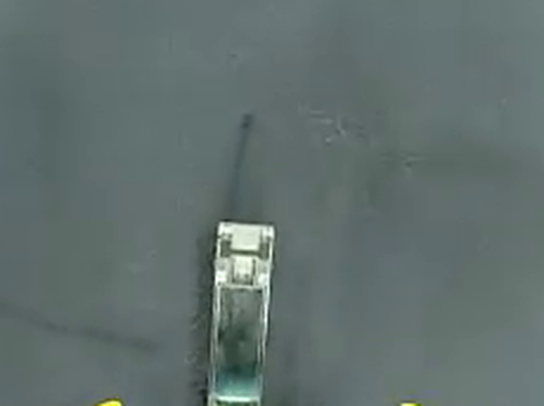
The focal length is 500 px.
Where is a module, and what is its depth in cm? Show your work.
Position in the image: (235, 331)
Edges: (208, 326), (267, 331)
Size in the image = √((267 − 208)² + (331 − 326)²) = 59 px
True size ≈ 1.6 cm
Distance from the camera = focal length × true size ÷ size in the image = 500 × 1.6 ÷ 59 = 13.6 cm
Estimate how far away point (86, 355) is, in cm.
13.2
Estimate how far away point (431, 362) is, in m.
0.140
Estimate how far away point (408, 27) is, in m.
0.144
